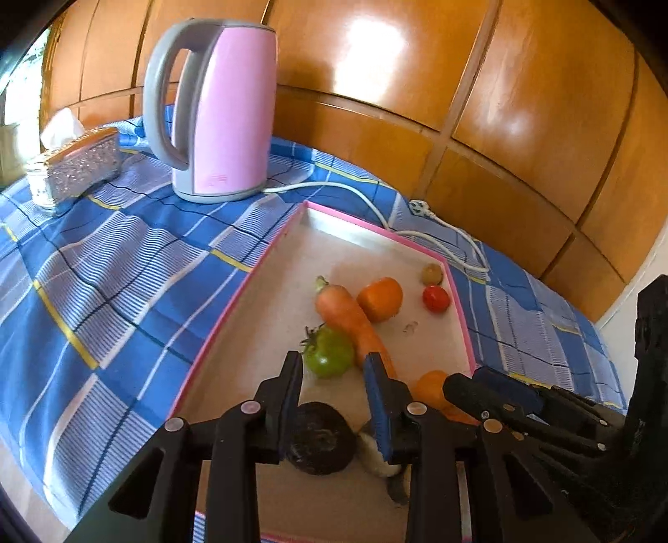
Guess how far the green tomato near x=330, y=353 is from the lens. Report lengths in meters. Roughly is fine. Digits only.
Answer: 0.15
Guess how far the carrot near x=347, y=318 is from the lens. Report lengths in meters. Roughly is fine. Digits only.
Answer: 0.18
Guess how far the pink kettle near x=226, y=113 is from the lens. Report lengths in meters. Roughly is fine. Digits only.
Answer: 0.22
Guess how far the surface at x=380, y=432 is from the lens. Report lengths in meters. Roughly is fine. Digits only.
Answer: 0.07
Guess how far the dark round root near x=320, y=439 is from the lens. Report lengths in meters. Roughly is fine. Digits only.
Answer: 0.12
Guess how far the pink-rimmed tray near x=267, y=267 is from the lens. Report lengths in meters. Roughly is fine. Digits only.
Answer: 0.21
